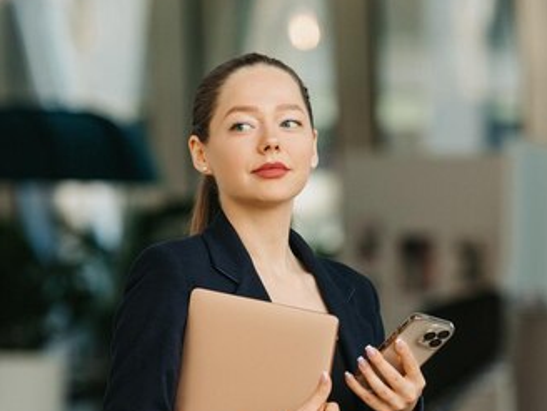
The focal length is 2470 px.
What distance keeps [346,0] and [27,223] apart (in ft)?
17.7

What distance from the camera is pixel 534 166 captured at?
14927 mm

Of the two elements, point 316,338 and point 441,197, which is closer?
point 316,338

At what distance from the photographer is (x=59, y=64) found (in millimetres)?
23139

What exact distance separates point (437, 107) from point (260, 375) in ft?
52.6

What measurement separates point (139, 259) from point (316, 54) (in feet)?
57.6

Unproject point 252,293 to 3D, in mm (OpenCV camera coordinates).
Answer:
(-24, 102, 2890)

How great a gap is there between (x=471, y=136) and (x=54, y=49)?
19.7ft

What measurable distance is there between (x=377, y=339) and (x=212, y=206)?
263mm

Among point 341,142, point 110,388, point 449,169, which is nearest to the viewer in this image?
point 110,388

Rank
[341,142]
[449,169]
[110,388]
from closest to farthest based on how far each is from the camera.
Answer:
[110,388]
[449,169]
[341,142]

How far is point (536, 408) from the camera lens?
990 centimetres

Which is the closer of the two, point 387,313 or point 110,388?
point 110,388

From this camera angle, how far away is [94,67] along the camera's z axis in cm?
2257

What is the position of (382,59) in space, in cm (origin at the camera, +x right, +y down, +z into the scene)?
(86, -115, 1954)

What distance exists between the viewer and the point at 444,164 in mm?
15638

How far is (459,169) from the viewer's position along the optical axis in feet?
50.8

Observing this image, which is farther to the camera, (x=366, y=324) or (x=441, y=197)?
(x=441, y=197)

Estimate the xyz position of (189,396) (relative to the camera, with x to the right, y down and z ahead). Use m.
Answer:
(-0.10, 0.22, 2.82)

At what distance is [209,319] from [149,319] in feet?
0.24

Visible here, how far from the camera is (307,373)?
2.80 m

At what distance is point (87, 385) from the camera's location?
778 inches

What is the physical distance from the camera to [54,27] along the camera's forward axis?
75.6 ft
